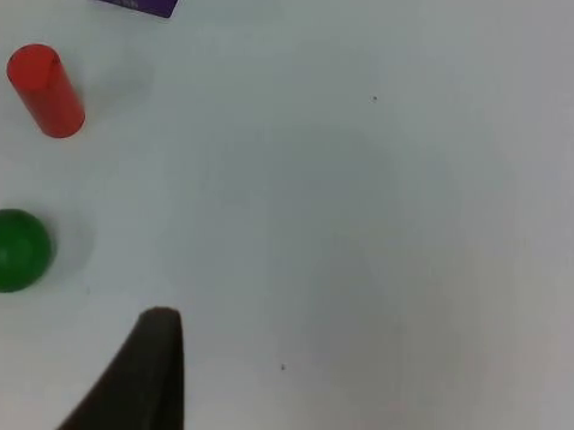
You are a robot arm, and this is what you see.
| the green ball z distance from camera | 38.1 centimetres. |
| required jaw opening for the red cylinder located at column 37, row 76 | 2.7 centimetres. |
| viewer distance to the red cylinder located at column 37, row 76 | 39.4 centimetres. |
